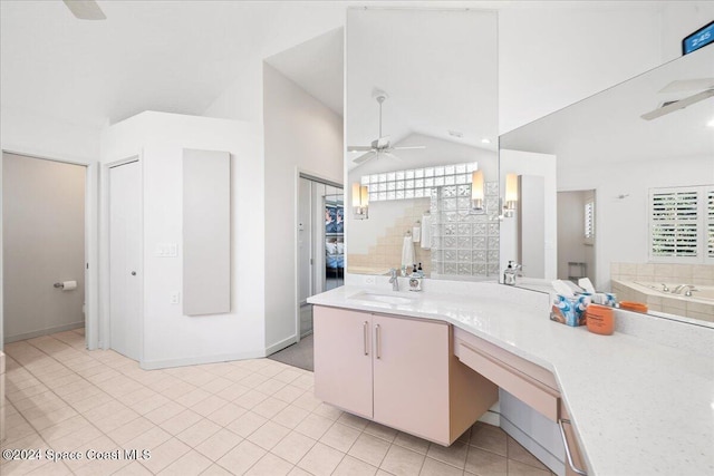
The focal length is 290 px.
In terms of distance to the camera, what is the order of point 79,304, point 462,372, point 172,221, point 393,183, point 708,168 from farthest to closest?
point 79,304, point 172,221, point 393,183, point 462,372, point 708,168

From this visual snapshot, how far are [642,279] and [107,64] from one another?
4.29 metres

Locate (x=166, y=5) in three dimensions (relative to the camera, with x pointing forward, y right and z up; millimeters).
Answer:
(2488, -1631, 1999)

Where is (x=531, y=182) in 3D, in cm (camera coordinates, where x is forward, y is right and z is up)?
(172, 104, 33)

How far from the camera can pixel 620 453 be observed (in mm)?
551

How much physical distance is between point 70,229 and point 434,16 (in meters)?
4.98

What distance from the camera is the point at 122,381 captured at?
8.27 feet

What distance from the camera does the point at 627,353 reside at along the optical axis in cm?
104

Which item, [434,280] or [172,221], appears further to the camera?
[172,221]

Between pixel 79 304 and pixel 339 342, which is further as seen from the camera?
pixel 79 304

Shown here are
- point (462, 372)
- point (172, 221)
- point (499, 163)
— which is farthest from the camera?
point (172, 221)

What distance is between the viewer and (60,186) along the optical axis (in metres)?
3.81

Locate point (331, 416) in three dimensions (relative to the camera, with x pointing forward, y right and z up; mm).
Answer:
(2016, -174, -1240)

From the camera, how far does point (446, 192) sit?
82.4 inches

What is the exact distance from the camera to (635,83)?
1.26m

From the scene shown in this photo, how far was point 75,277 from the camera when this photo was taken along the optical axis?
3.95m

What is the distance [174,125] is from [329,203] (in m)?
2.01

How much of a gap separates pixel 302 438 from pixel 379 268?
1.25m

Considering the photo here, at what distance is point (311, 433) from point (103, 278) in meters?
2.97

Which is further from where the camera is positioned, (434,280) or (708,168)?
(434,280)

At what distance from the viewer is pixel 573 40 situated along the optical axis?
63.1 inches

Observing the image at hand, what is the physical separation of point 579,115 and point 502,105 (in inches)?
21.6

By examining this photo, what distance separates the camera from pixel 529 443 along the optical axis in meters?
1.67
